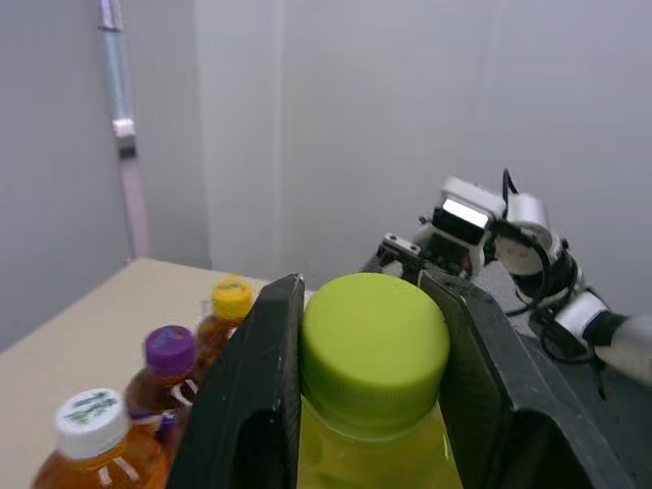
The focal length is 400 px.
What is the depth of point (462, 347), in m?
0.07
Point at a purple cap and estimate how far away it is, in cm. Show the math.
Pixel: (168, 343)
Endpoints: (170, 326), (170, 376)
Span in the image = 376 - 326 = 50 px
True span ≈ 3.1 cm
Distance from the camera = focal length · true span / span in the image = 400 · 3.1 / 50 = 24.8 cm
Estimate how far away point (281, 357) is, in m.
0.06
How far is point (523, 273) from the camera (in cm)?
39.1
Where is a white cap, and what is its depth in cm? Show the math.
Pixel: (92, 422)
Endpoints: (81, 392), (98, 455)
Span in the image = √((98 - 81)² + (455 - 392)²) = 65 px
True span ≈ 3.3 cm
Distance from the camera = focal length · true span / span in the image = 400 · 3.3 / 65 = 20.3 cm
